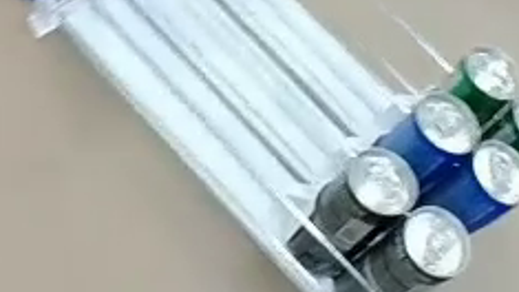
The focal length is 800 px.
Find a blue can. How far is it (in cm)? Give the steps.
Position in the image: (484, 191)
Endpoints: (461, 168), (503, 213)
Span in pixels = sqrt((503 - 461)^2 + (213 - 168)^2) = 62 px
True span: about 4.5 cm
Depth = focal length * true span / span in pixels = 800 * 4.5 / 62 = 58.1 cm
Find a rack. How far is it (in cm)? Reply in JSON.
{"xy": [199, 36], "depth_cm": 69.8}
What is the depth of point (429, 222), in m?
0.539
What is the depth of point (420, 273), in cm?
52.3
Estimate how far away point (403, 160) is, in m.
0.579
